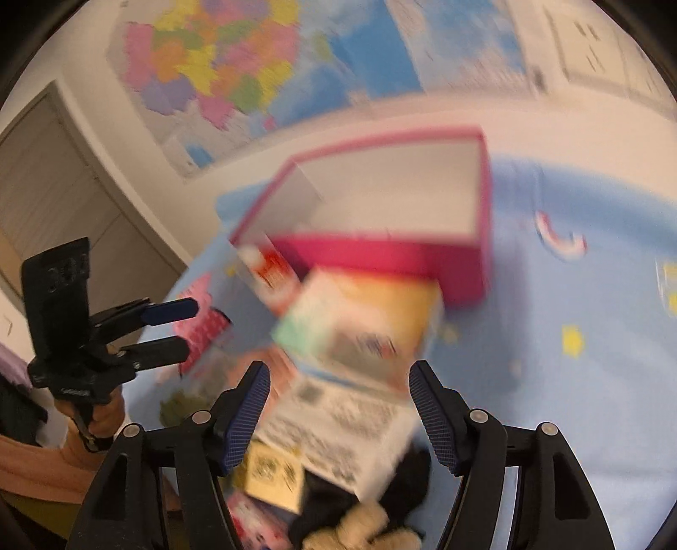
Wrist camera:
### What depth would a depth sensor at the camera report for point (x=496, y=108) (centimetres)?
~20.0 centimetres

### What's the range from the camera to point (x=342, y=221) (centimetres)?
~37.1 centimetres

### Which is at less depth: point (x=530, y=171) or point (x=560, y=350)?
point (x=560, y=350)

### Is point (x=249, y=331) or is point (x=232, y=501) the farther one from the camera?
point (x=249, y=331)

### At what distance from the camera does point (x=342, y=350) appear (centimetres)?
~19.1 centimetres

### What is the Euclidean distance between point (x=560, y=350) and point (x=496, y=108) (centimetres)?
~26.6 centimetres

